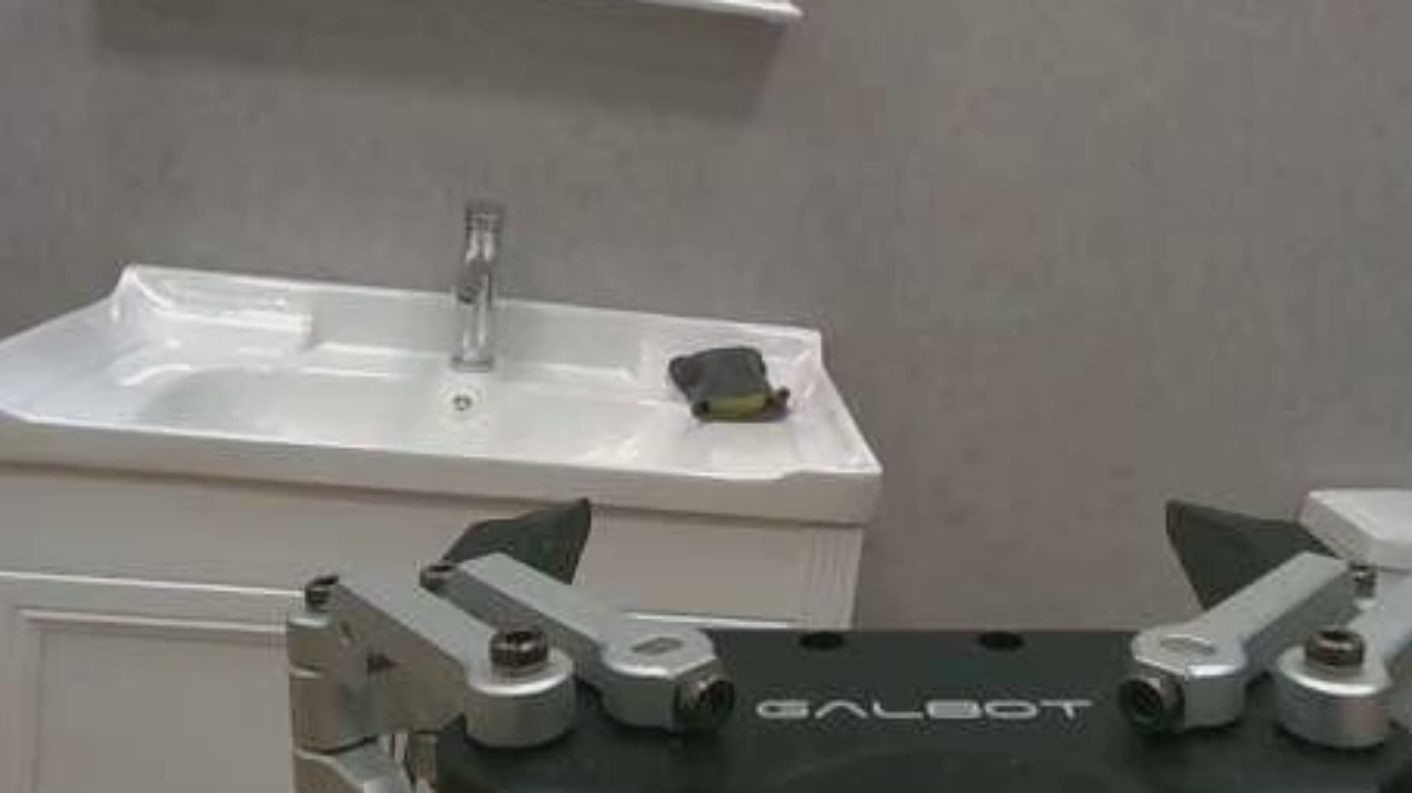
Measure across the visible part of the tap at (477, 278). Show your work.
True span ≈ 18.0 cm
Endpoints: (473, 369), (481, 204)
Apparent span = √((481 − 473)² + (369 − 204)²) = 165 px
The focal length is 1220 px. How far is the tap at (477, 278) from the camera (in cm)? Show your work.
Depth = focal length × true span / apparent span = 1220 × 18.0 / 165 = 133.1 cm
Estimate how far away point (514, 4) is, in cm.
132.5
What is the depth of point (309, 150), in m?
1.321
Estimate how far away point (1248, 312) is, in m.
1.472
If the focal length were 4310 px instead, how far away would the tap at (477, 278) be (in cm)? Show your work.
Depth = focal length × true span / apparent span = 4310 × 18.0 / 165 = 470.2 cm
